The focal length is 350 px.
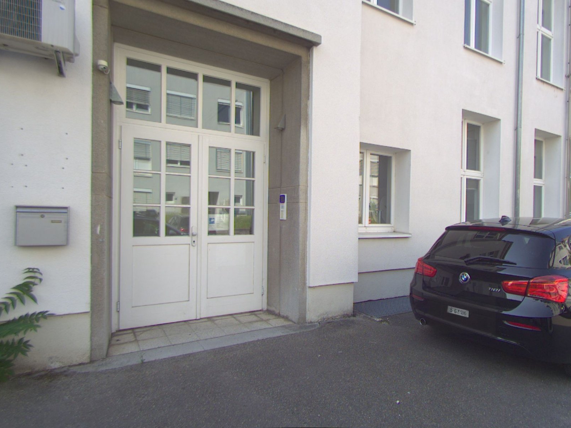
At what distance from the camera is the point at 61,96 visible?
10.5 feet

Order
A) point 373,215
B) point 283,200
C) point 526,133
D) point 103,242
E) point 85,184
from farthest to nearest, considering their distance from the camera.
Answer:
point 526,133
point 373,215
point 283,200
point 103,242
point 85,184

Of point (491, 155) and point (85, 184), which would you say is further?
point (491, 155)

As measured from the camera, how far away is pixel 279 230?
190 inches

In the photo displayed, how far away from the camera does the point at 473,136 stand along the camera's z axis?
26.0ft

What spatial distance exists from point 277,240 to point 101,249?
2.14m

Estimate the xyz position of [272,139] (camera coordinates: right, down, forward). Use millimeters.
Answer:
(-176, -1018, 5035)

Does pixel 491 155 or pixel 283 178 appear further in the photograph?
pixel 491 155

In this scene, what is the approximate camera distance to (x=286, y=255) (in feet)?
15.2

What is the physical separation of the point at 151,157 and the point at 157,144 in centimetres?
407

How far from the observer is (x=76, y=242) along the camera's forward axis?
3.29m

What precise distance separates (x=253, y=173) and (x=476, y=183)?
5554mm

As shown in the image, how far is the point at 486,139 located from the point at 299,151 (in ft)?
17.9

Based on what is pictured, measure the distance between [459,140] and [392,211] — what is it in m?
2.51

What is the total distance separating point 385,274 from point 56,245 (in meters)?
4.67

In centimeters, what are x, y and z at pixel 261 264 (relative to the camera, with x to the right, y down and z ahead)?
(-34, 70, 512)

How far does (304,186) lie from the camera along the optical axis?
4.51 metres

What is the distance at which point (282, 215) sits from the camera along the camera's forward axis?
187 inches

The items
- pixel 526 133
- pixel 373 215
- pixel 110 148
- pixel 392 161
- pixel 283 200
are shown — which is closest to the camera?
pixel 110 148

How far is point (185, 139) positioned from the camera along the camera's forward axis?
15.0 ft

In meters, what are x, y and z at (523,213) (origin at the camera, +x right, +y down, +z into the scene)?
(5.65, -0.01, 7.97)

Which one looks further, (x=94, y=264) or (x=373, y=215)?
(x=373, y=215)

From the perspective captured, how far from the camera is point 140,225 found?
26.6 ft
